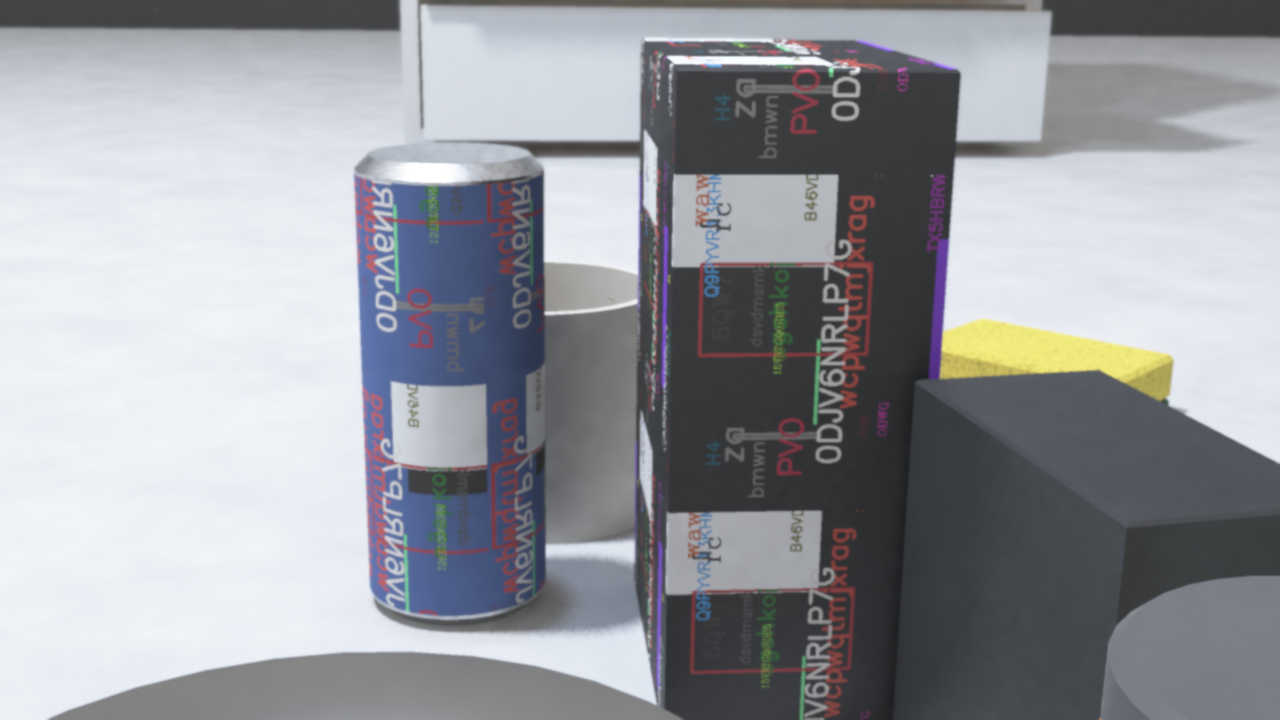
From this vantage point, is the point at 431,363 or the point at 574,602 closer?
the point at 431,363

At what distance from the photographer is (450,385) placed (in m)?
0.411

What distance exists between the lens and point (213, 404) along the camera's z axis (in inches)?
25.05

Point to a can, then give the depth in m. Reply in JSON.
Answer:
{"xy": [453, 378], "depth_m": 0.410}

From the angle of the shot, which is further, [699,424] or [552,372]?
[552,372]

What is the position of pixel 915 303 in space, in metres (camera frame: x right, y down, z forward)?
(0.063, -0.013, 0.345)

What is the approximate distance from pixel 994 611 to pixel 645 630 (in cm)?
13.8

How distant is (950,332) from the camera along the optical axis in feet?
2.189

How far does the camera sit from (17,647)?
16.45 inches

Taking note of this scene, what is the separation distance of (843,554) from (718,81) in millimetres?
117

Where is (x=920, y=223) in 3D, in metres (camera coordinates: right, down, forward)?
(0.064, -0.031, 0.340)

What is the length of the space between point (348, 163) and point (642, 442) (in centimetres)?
94.6

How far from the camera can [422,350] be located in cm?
40.8

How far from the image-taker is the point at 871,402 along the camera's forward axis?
350 mm

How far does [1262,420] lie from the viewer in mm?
634

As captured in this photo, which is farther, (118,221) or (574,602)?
(118,221)

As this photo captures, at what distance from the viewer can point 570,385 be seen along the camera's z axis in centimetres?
48.1
